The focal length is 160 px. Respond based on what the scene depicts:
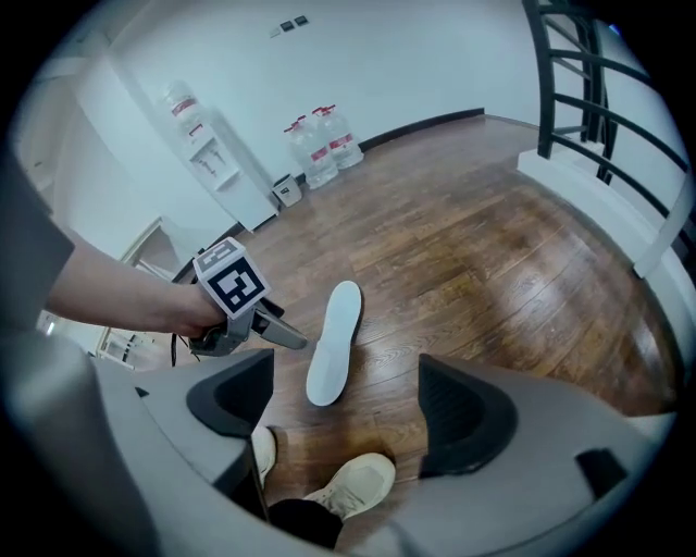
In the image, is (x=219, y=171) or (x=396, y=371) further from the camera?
(x=219, y=171)

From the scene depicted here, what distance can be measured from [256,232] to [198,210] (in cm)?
78.0

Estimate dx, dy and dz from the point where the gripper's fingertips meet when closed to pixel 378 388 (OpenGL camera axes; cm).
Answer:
(9.0, -22.8, -24.6)

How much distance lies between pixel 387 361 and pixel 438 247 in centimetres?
39.7

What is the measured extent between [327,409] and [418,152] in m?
1.508

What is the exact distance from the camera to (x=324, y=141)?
1.100 metres

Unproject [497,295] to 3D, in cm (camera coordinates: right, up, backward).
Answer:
(41.1, -5.5, -34.6)

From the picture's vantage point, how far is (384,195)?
806 mm

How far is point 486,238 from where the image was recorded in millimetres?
442

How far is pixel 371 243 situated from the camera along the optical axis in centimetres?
64.2

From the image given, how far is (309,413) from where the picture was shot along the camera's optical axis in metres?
0.372

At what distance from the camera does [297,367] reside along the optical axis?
469 mm

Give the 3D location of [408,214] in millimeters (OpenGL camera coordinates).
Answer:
(268, 256, -649)

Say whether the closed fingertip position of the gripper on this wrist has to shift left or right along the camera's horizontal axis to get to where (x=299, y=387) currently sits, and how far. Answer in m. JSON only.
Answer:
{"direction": "left", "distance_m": 0.130}

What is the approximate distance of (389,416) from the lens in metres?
0.304

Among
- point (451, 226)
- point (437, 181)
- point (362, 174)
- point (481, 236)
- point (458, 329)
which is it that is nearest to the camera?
point (458, 329)

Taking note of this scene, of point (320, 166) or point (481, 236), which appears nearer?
point (481, 236)

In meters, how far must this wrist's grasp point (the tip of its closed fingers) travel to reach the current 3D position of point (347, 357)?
0.368

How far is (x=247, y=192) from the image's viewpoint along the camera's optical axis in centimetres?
109.9

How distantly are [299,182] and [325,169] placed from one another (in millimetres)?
409

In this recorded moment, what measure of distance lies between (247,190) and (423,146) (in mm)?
1435

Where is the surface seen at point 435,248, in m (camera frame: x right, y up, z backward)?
(0.305, 0.089, -0.509)

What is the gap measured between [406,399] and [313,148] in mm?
1545

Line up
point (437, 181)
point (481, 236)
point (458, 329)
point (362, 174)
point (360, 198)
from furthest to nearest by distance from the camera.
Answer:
point (362, 174) > point (360, 198) > point (437, 181) > point (481, 236) > point (458, 329)

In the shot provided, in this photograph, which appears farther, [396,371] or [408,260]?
[408,260]

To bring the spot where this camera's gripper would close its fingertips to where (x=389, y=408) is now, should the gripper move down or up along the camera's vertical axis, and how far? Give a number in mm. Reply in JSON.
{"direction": "down", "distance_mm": 260}

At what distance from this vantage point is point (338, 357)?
438mm
